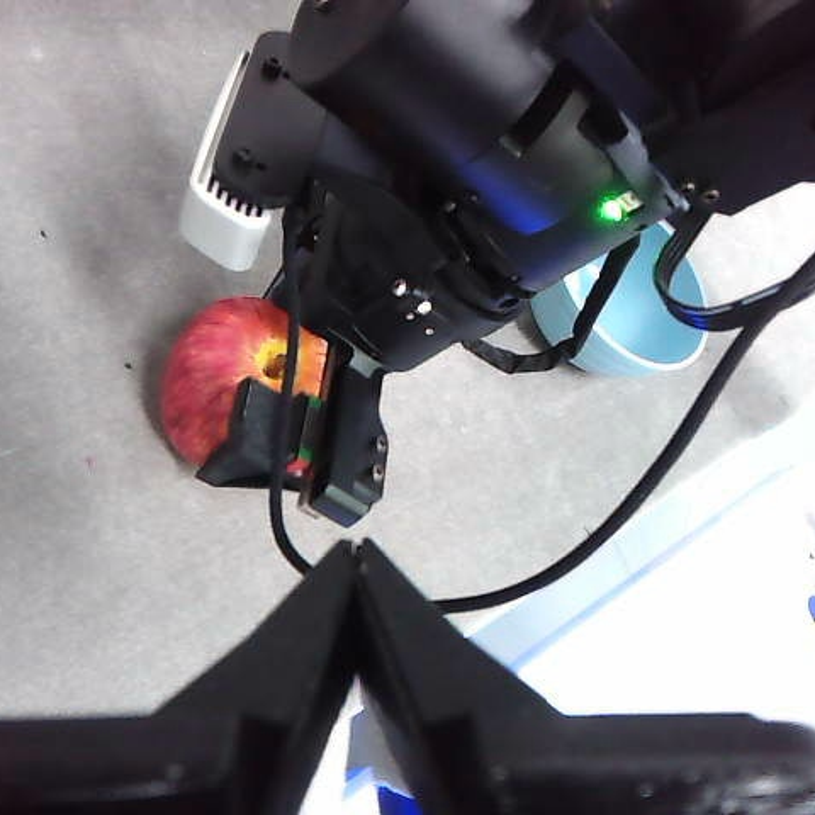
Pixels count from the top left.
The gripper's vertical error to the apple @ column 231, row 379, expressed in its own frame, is 0.030 m down.
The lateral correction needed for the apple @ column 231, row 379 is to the left.
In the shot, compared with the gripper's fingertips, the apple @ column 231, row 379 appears higher.
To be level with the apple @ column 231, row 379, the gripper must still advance 0.201 m.
